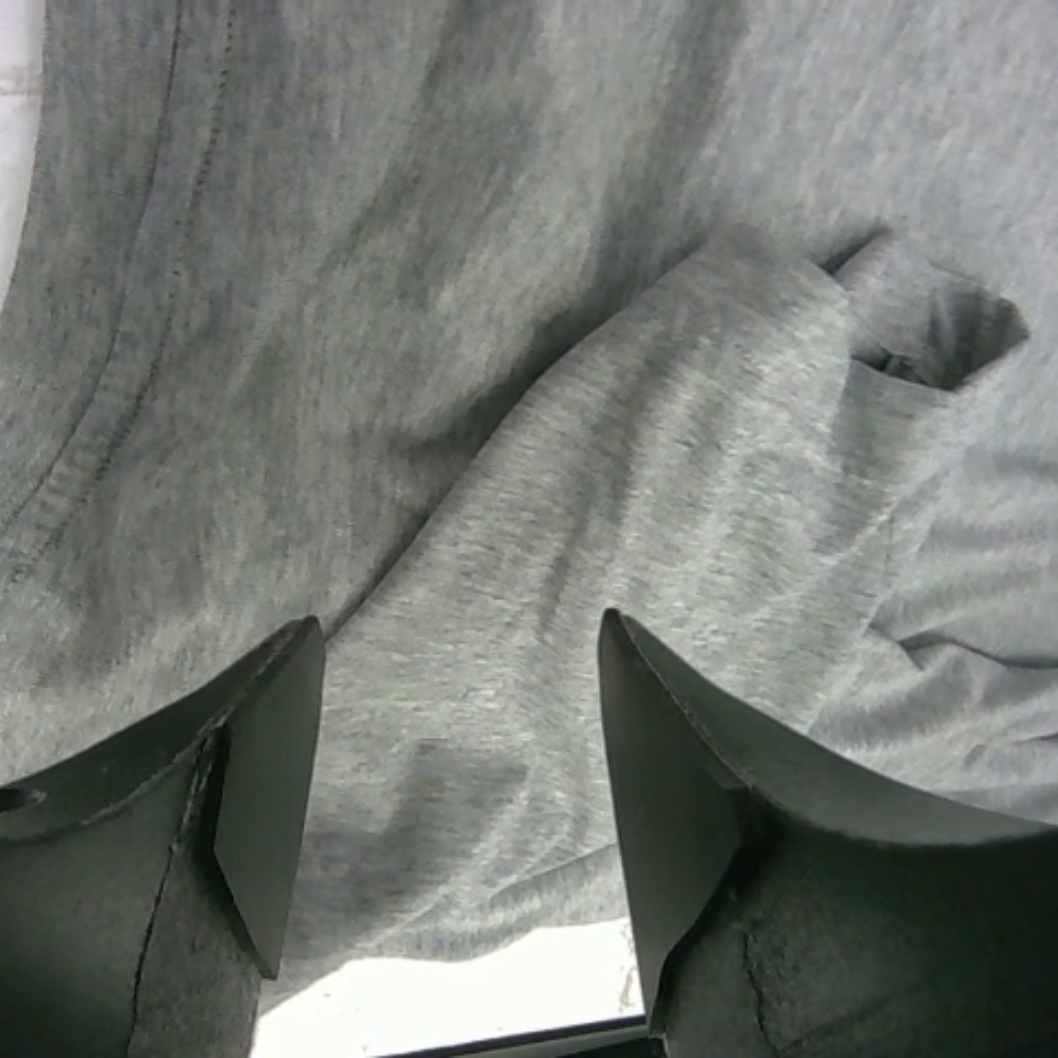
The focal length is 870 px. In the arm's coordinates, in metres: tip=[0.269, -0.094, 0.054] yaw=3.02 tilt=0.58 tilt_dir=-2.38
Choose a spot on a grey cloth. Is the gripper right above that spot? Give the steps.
Grey cloth: pixel (329, 232)
Going straight down, the gripper lands at: (373, 531)
Offset right in the picture ≈ -0.006 m
Offset up in the picture ≈ 0.063 m
Picture right, in the arm's axes = (cos(yaw), sin(yaw)) = (cos(3.02), sin(3.02)) = (-0.993, 0.121)
Picture up, in the arm's axes = (-sin(yaw), cos(yaw)) = (-0.121, -0.993)
Move = offset right × picture right + offset up × picture up = -0.006 × (-0.993, 0.121) + 0.063 × (-0.121, -0.993) = (-0.002, -0.063) m
New position = tip + move = (0.269, -0.094) + (-0.002, -0.063) = (0.267, -0.157) m
Length of the move = √((-0.002)² + (-0.063)²) = 0.063 m
Lined up (within 0.02 m)? 0.063 ≥ 0.02, so no
